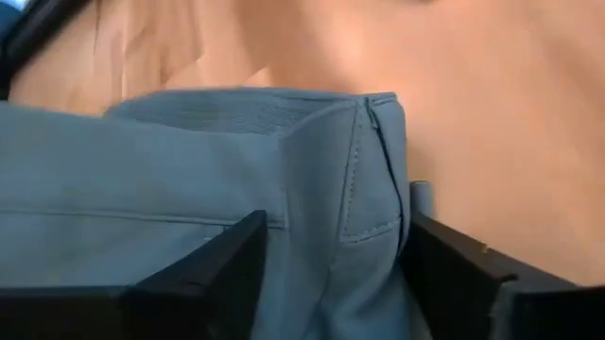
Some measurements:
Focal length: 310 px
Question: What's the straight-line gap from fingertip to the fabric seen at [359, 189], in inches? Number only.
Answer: 0.6

